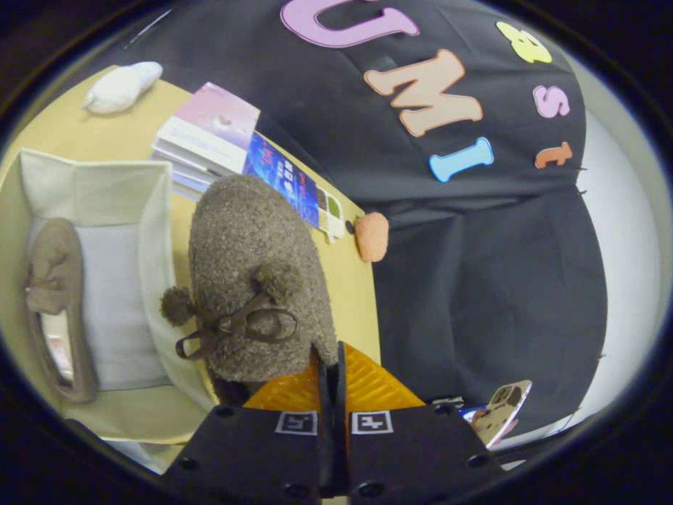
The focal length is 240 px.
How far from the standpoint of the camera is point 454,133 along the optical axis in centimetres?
67.0

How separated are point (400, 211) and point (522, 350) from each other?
106.5 cm

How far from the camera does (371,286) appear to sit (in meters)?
0.800

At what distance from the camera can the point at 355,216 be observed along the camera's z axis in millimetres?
915

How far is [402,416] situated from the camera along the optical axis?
0.060 meters

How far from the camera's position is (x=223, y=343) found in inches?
3.71

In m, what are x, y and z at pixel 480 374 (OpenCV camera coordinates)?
(0.763, 0.731, 0.911)

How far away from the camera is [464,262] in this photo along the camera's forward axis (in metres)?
1.077

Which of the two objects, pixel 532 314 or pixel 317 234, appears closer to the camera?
pixel 317 234

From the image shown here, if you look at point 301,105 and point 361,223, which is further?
point 361,223

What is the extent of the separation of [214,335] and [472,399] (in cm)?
143.5

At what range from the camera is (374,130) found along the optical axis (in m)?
0.689

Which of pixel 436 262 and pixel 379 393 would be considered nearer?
pixel 379 393

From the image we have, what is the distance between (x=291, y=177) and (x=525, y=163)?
1.027 m

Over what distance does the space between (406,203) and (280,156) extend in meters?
0.704

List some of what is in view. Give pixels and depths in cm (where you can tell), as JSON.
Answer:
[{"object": "white plush toy", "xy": [122, 87]}, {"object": "open beige fabric storage box", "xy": [85, 185]}, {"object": "brown fuzzy slipper", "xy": [58, 308]}, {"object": "pale yellow tabletop", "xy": [352, 292], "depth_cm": 68.1}]

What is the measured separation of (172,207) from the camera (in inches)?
12.25

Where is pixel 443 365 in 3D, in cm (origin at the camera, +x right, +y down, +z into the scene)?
(56.9, 67.8, 102.0)
